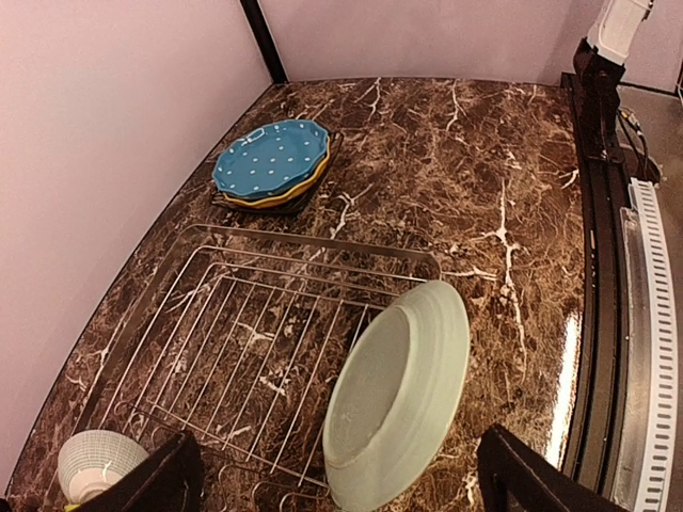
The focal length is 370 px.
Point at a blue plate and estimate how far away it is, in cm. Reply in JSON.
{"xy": [281, 154], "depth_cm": 57.8}
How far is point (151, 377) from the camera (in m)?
0.437
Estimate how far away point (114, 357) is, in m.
0.474
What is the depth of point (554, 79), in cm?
63.7
